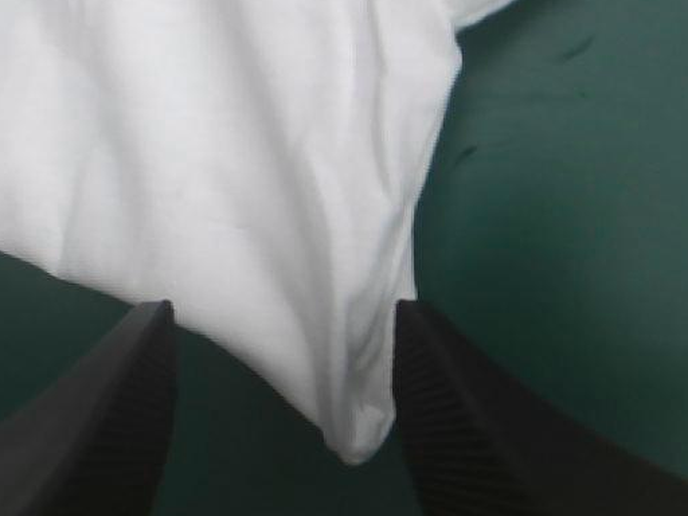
**Looking at the wrist feed, should the fingers be moved up or down to point at the T-shirt seen at x=163, y=90?**
up

